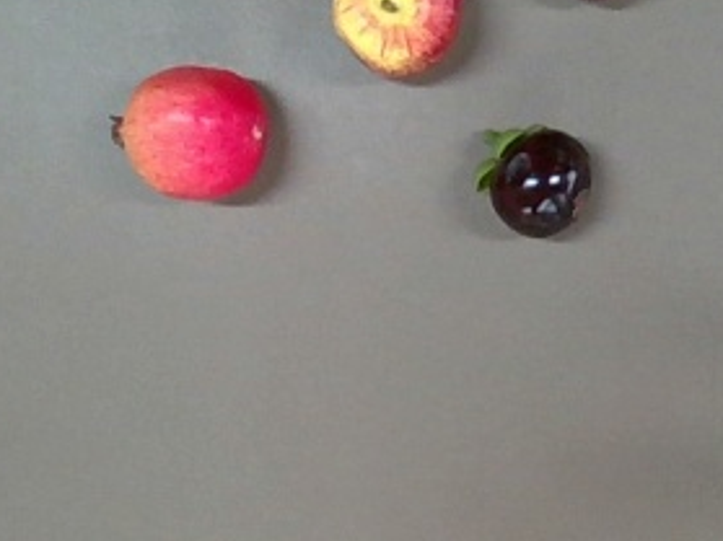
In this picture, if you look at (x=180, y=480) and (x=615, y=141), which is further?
(x=180, y=480)

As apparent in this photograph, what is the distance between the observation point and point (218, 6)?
24.43 inches

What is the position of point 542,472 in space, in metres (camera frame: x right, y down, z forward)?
(0.115, 0.128, 0.620)

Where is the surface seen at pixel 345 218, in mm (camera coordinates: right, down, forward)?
(-8, -31, 622)

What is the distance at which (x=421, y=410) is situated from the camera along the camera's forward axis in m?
0.628

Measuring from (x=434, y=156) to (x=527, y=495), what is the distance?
0.721ft

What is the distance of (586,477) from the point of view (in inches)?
24.24

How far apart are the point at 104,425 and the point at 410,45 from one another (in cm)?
31.3

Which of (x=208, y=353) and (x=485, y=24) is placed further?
(x=208, y=353)

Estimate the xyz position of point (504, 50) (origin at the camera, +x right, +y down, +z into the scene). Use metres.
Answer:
(0.085, -0.129, 0.597)

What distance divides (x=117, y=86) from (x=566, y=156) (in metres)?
0.275

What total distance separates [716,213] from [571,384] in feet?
0.445

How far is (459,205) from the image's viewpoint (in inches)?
24.04

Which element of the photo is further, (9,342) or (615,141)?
(9,342)

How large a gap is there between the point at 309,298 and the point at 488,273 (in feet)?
0.367

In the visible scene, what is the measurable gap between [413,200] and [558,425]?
16.6 centimetres

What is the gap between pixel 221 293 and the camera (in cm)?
63.9

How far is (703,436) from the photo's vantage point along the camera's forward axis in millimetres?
601

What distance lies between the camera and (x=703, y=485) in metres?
0.604

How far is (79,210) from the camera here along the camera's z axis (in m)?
0.647

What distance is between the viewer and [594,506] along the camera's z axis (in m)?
0.617
